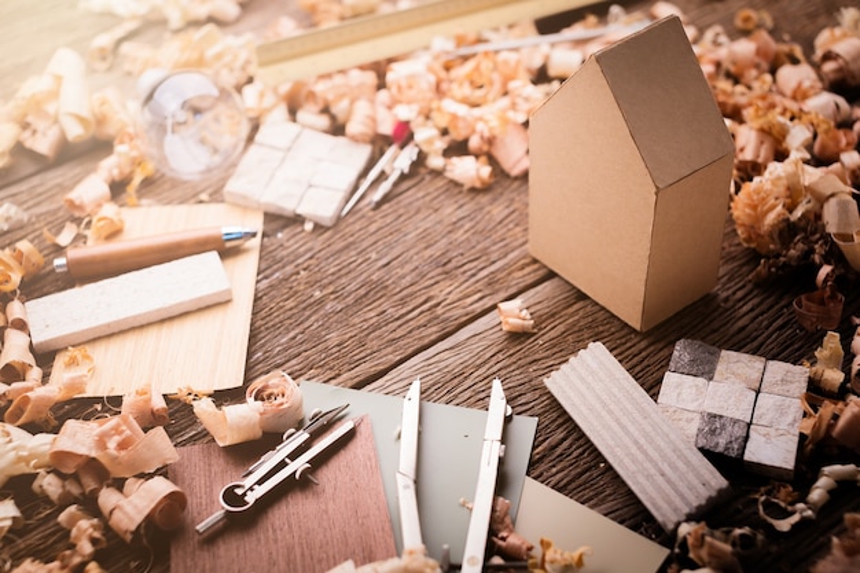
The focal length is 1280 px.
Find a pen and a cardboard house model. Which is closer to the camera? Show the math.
Pen: pixel (147, 250), depth ~ 66.7 cm
Cardboard house model: pixel (634, 176), depth ~ 58.2 cm
Depths: 58.2 < 66.7
Closer to the camera: cardboard house model
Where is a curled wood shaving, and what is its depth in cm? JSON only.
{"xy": [111, 447], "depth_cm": 58.4}
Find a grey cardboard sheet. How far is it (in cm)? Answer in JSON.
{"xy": [436, 458], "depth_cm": 58.3}
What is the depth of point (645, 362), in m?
0.62
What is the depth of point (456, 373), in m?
0.62
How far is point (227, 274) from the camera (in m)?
0.67
